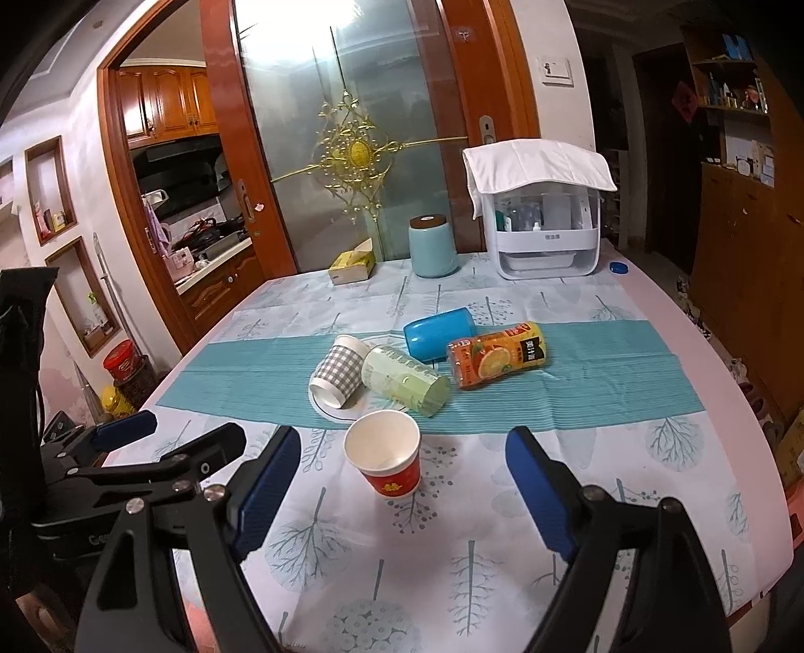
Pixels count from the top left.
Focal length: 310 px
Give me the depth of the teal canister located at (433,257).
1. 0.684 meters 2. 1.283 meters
1.
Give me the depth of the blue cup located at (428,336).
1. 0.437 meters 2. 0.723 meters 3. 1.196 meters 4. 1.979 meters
1.
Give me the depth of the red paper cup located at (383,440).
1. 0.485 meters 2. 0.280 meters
2.
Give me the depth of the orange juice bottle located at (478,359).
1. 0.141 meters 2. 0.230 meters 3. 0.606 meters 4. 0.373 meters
4.
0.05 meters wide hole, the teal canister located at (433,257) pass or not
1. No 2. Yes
1.
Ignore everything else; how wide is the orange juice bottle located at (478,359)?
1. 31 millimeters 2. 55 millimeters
2.
